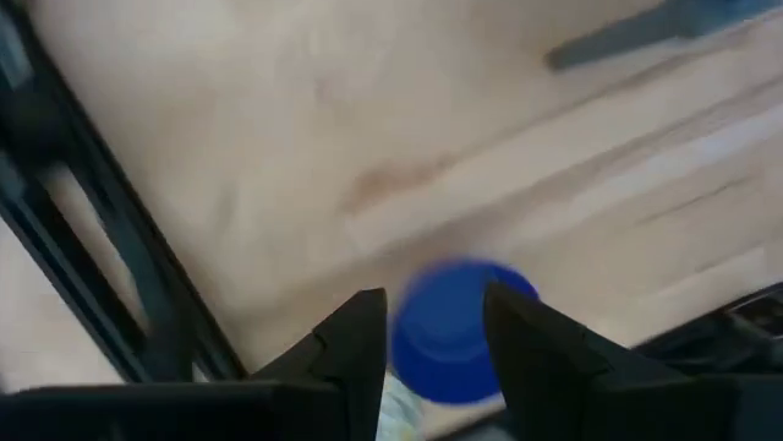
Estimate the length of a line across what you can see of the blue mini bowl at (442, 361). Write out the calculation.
True size ~ 12.3 cm
Opposite edges: (427, 398), (485, 261)
Size in the image = sqrt((485 - 427)**2 + (398 - 261)**2) = 149 px
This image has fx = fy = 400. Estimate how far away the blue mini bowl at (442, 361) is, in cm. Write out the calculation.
Distance from the camera = focal length * true size / size in the image = 400 * 12.3 / 149 = 33.0 cm
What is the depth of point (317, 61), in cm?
26.9
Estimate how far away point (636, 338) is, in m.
0.38
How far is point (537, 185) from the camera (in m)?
0.32
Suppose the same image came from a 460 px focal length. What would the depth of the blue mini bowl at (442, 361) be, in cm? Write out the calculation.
Distance from the camera = focal length * true size / size in the image = 460 * 12.3 / 149 = 38.0 cm
